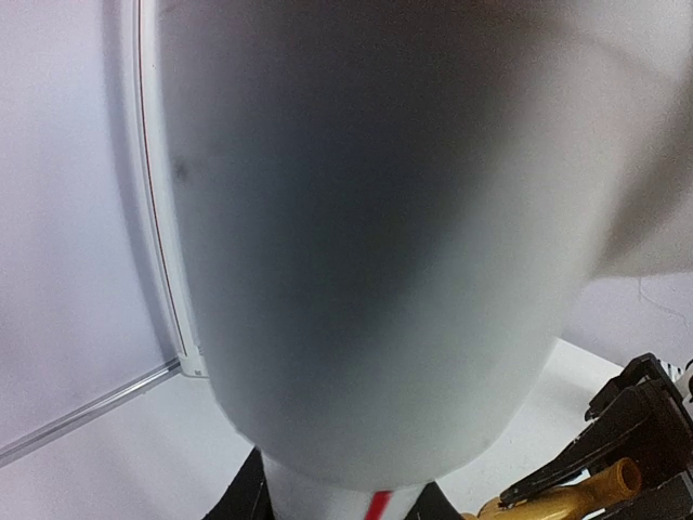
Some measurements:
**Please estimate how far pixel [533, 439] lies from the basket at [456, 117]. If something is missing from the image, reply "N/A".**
N/A

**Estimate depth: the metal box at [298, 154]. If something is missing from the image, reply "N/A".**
N/A

